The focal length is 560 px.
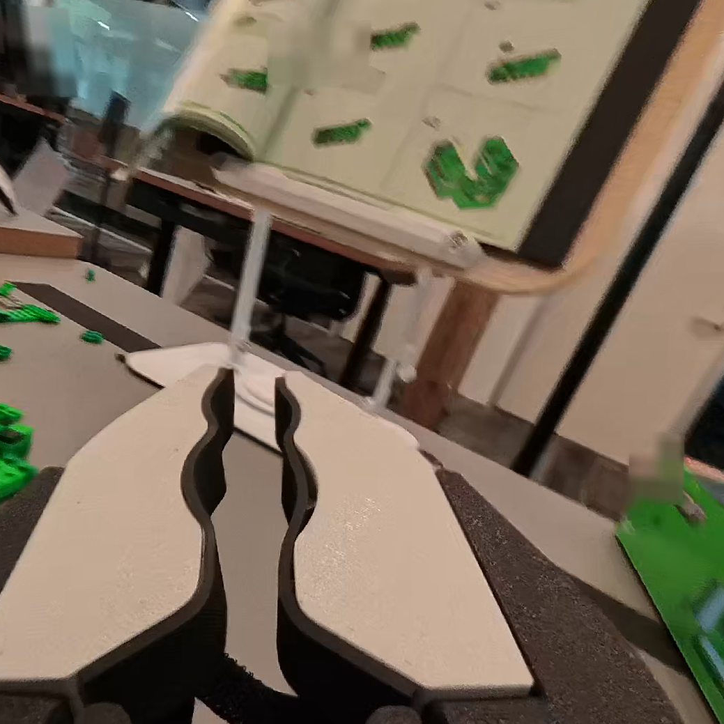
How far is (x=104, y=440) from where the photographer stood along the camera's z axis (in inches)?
3.62

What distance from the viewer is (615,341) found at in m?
3.630

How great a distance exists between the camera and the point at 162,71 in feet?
15.720

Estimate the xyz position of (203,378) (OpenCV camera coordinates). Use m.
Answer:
(-0.034, 0.004, 0.114)

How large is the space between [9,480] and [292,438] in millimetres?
164

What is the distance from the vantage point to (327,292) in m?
2.566

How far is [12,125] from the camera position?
2930 millimetres

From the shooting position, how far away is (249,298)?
49.9cm

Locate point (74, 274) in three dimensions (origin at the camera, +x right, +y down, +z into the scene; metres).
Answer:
(-0.347, -0.104, 0.630)

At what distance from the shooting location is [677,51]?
386 millimetres

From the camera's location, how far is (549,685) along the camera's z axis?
65 millimetres

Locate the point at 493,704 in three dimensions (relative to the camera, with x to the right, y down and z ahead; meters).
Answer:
(0.014, 0.038, 0.062)

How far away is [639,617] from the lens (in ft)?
1.199
